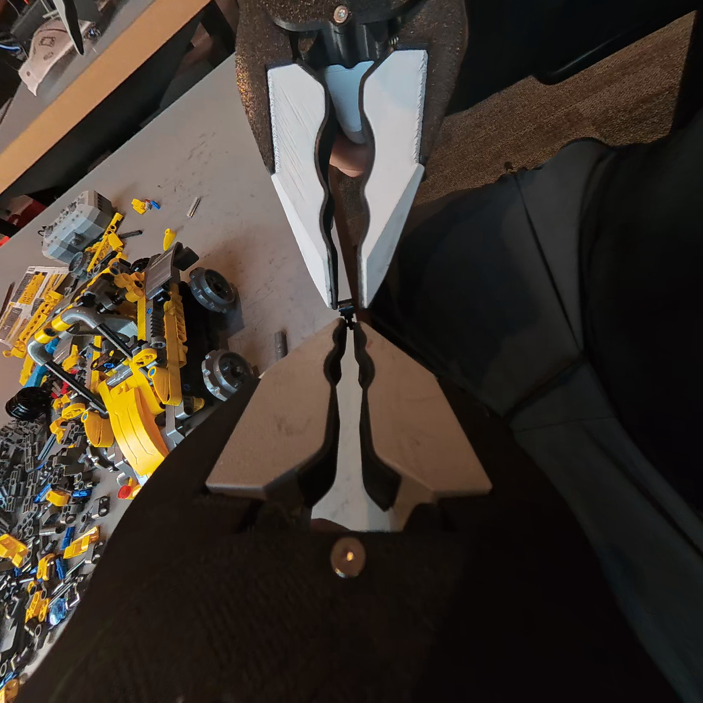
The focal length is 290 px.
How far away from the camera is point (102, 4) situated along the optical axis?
1.427ft

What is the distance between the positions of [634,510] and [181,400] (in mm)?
292

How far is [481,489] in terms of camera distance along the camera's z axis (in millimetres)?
64

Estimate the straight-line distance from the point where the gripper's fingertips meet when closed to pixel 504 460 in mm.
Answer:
99

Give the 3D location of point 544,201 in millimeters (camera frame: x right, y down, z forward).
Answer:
(165, -128, 252)

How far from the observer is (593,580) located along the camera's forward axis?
50mm

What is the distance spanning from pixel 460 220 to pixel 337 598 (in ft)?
1.051

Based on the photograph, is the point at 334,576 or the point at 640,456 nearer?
the point at 334,576

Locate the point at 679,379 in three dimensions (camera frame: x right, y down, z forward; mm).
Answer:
(160, 14, 144)

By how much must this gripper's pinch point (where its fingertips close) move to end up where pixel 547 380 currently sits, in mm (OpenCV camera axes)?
(151, 37, 75)

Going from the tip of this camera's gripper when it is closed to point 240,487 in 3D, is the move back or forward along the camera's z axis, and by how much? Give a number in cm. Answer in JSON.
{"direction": "back", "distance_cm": 8.8}

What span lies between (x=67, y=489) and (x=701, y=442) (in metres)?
0.441

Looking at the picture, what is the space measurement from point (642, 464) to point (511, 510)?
20.2 centimetres

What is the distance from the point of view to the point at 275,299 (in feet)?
0.764

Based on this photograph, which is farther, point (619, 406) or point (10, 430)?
point (10, 430)

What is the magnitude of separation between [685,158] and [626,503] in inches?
7.79

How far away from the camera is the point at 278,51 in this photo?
12.2cm

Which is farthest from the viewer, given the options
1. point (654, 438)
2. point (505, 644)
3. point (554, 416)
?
point (554, 416)

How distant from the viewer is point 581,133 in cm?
87.5

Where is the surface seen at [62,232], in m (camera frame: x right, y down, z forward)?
(-0.375, -0.155, 0.383)

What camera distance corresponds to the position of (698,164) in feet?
0.457

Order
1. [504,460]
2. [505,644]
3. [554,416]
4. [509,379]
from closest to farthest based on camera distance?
1. [505,644]
2. [504,460]
3. [554,416]
4. [509,379]

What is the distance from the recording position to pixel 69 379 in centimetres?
18.8

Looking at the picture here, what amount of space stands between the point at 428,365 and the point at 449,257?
108 mm

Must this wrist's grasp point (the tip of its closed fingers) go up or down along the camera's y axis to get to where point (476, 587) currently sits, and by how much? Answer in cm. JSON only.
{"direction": "down", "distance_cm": 5.2}

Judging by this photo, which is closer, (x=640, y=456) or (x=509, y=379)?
(x=640, y=456)

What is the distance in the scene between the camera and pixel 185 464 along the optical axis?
0.069 metres
